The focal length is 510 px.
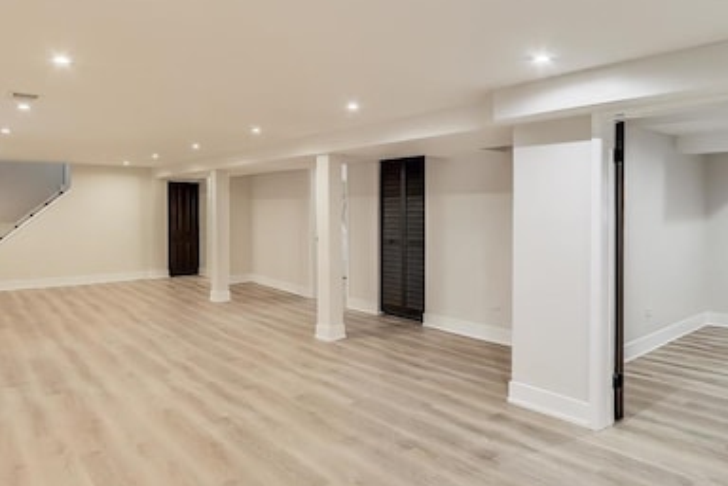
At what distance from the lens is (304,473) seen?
3.14m

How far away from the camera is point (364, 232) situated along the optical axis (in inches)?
307

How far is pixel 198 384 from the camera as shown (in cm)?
476

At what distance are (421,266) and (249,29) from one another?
466 cm

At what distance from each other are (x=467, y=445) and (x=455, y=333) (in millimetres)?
3038

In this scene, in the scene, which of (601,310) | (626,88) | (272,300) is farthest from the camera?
(272,300)

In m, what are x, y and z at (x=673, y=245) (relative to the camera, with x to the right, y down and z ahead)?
(3.56, 0.03, 5.59)

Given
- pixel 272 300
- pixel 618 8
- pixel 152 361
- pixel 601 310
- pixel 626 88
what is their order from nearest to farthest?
pixel 618 8 < pixel 626 88 < pixel 601 310 < pixel 152 361 < pixel 272 300

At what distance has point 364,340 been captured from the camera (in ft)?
20.2

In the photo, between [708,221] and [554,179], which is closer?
[554,179]

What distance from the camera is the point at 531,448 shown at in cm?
332

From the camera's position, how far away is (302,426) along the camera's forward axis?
3807 millimetres

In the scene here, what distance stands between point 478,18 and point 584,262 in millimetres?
2003

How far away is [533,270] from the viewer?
3917 millimetres

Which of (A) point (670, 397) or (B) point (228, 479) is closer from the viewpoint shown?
(B) point (228, 479)

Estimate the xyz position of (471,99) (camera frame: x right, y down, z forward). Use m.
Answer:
(0.90, -1.20, 4.14)

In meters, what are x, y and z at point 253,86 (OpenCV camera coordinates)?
(-0.82, -1.19, 3.89)

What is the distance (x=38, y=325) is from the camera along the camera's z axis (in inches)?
290

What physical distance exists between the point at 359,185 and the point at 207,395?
4.18 metres

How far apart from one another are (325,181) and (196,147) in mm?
2462

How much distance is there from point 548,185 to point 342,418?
233 centimetres

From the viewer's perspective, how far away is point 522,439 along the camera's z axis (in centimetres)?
346

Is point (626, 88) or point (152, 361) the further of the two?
point (152, 361)
